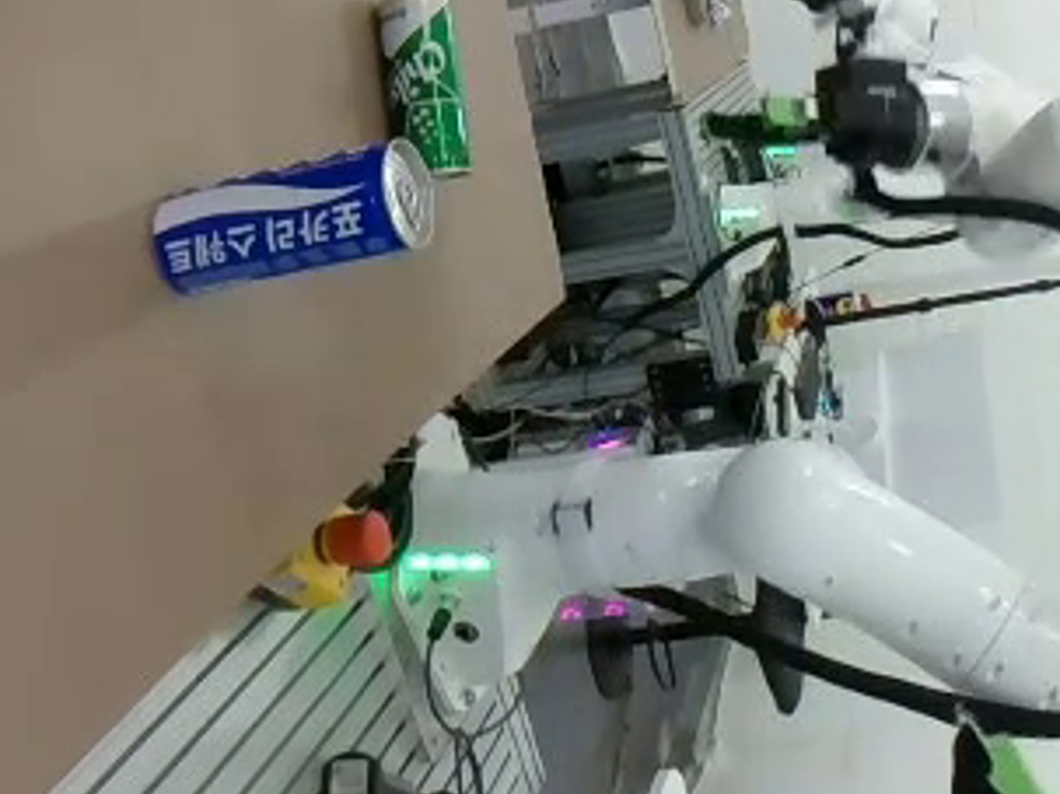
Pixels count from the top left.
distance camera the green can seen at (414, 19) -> The green can seen at (414, 19) sits about 0.829 m away.
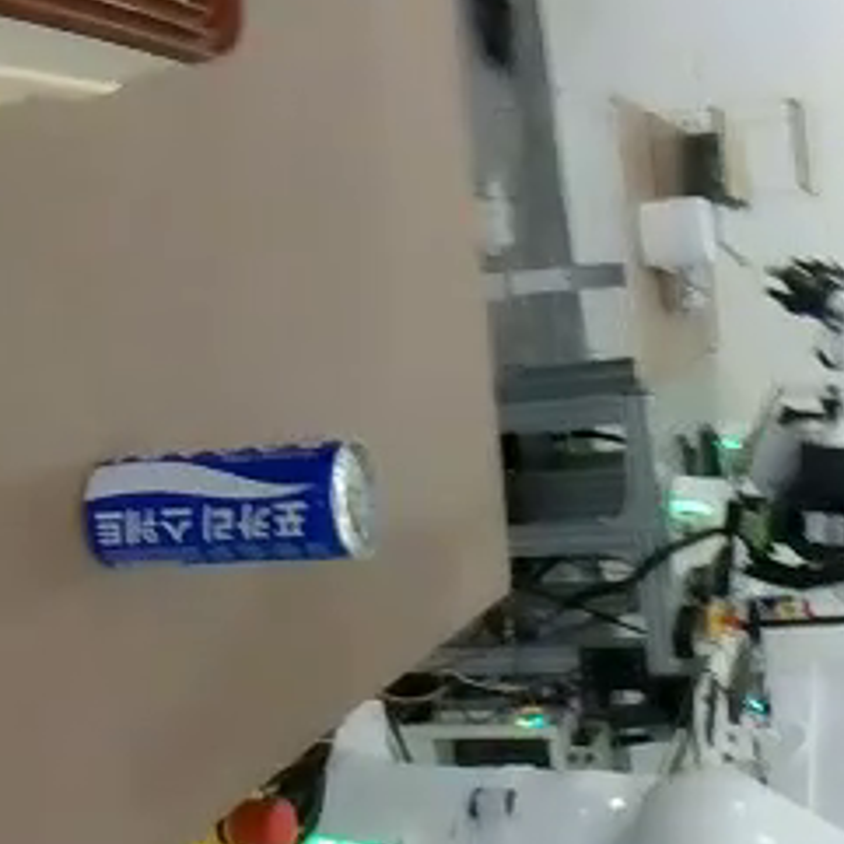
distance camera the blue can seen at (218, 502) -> The blue can seen at (218, 502) sits about 0.541 m away.
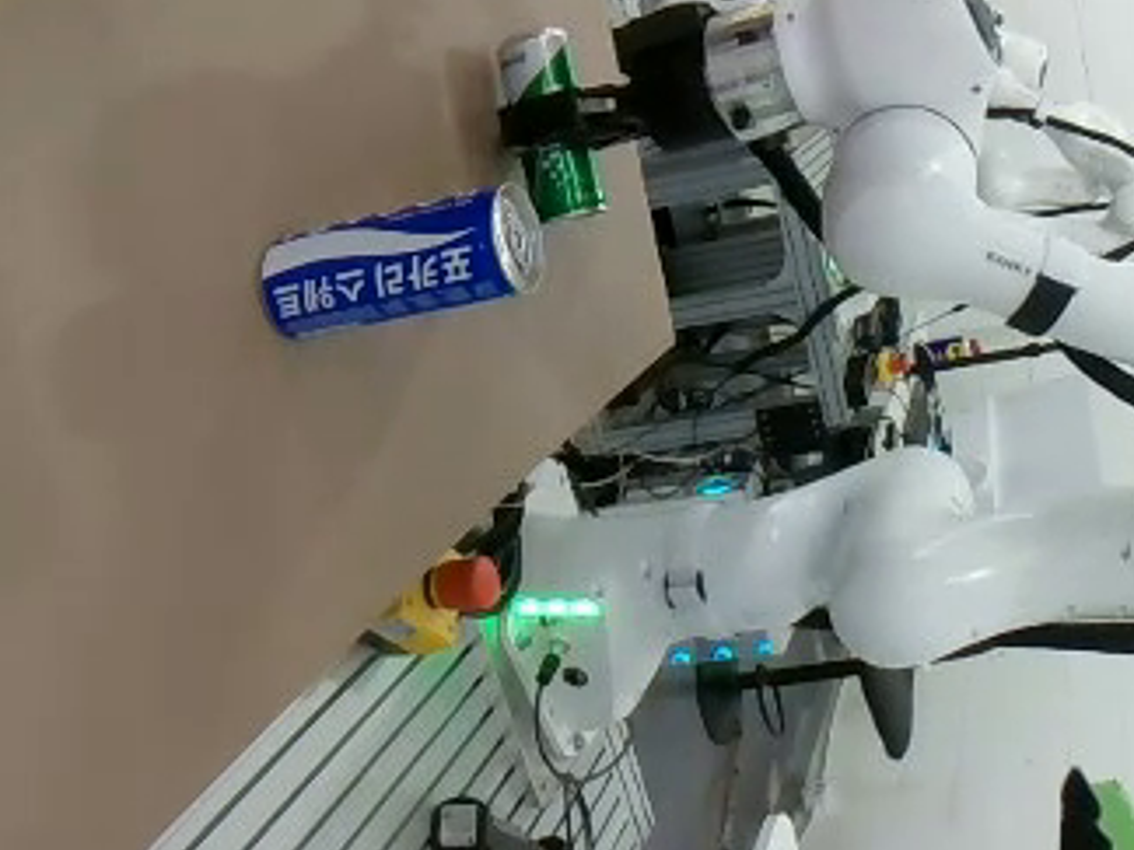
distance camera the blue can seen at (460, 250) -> The blue can seen at (460, 250) sits about 0.558 m away.
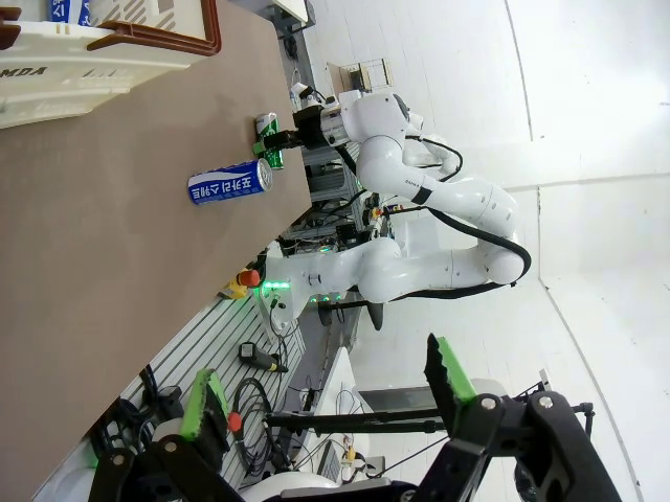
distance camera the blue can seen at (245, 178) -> The blue can seen at (245, 178) sits about 0.558 m away.
